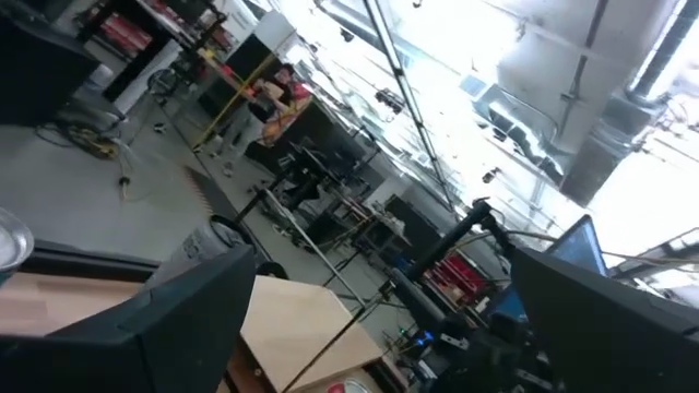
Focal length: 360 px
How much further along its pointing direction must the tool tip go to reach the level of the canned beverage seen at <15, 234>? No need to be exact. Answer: 5 centimeters
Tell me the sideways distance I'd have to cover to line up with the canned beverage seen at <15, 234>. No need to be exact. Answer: left by 17 centimeters
